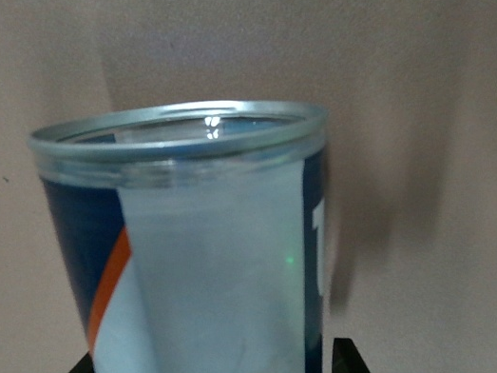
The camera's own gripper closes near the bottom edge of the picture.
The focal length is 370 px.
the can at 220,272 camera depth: 87 millimeters
